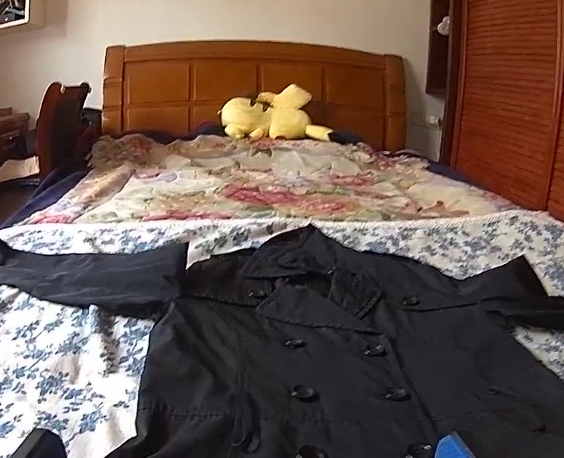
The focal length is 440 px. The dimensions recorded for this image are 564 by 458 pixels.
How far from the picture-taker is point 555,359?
1.641 feet

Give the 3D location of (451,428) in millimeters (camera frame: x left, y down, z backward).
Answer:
(-156, 172, -344)

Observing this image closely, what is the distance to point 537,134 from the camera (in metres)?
1.28

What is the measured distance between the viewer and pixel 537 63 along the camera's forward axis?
1.24 meters

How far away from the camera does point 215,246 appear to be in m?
0.80

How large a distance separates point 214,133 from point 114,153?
0.44 meters

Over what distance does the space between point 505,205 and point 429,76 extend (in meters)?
1.38

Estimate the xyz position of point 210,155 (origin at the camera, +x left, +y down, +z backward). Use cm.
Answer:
(27.3, -29.1, -168.6)

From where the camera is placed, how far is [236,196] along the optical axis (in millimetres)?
1213

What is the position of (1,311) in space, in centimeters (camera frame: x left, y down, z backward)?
(39.8, 10.3, -52.6)

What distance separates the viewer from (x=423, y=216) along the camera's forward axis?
1113 mm

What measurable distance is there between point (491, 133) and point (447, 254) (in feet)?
3.22

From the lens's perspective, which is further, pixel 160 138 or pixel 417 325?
pixel 160 138

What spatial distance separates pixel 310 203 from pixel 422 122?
55.40 inches

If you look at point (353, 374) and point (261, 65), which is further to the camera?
point (261, 65)

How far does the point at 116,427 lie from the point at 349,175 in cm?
138.1

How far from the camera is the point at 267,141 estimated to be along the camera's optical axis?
1.82 m

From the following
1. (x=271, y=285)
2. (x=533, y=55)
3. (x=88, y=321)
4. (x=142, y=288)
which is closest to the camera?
(x=88, y=321)

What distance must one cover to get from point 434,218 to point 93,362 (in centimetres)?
82.9

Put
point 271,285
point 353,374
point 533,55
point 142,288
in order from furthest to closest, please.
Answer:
point 533,55
point 271,285
point 142,288
point 353,374

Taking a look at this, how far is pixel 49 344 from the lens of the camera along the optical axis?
464mm

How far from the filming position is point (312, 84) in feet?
6.76

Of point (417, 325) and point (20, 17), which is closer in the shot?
point (417, 325)
